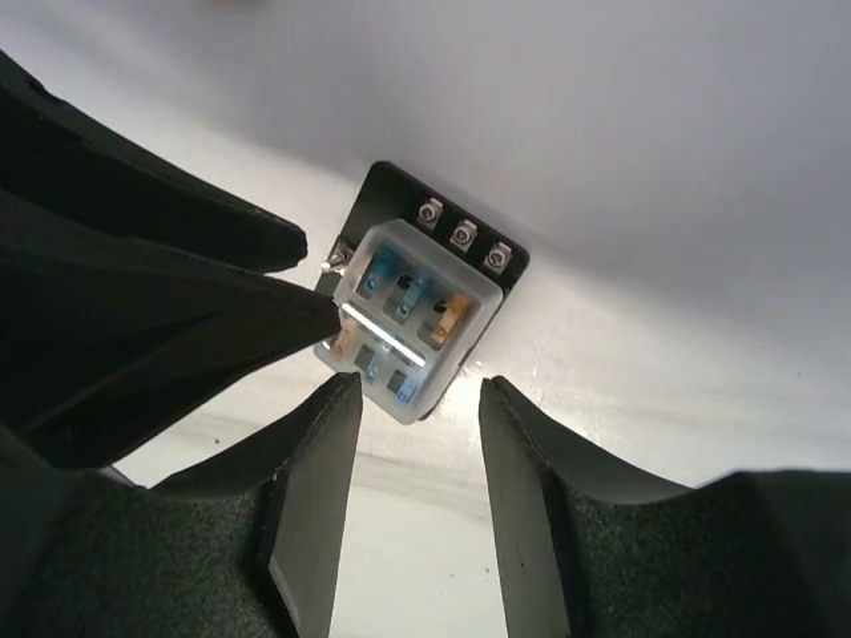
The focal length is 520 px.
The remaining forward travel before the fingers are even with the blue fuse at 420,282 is 5 centimetres.
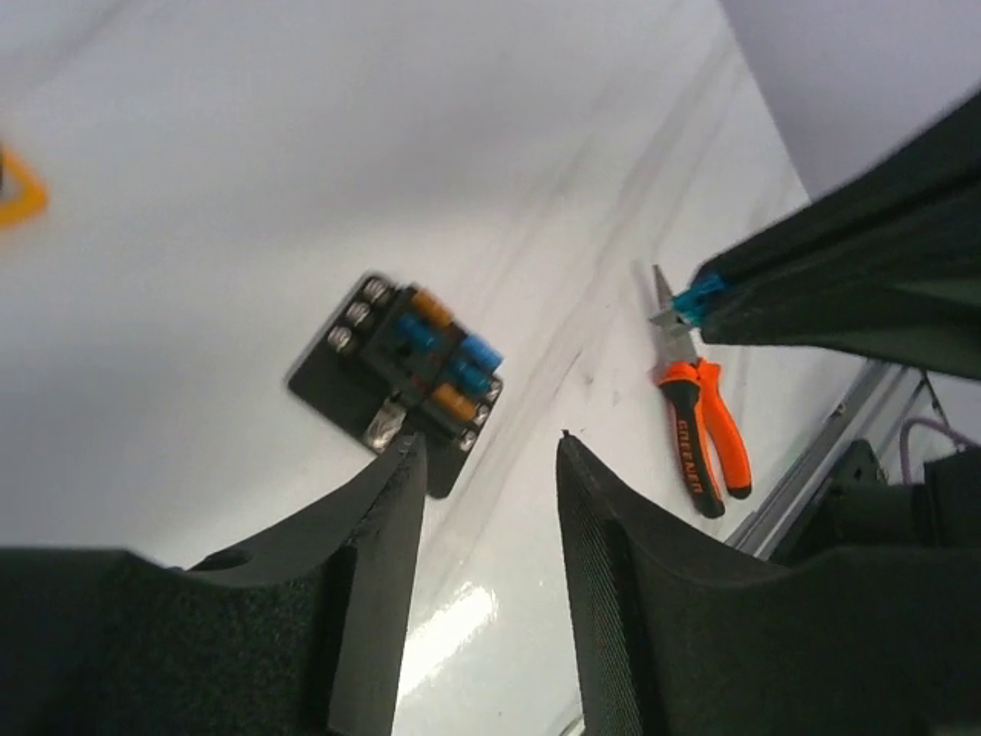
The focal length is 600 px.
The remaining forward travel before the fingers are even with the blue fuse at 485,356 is 9 centimetres.
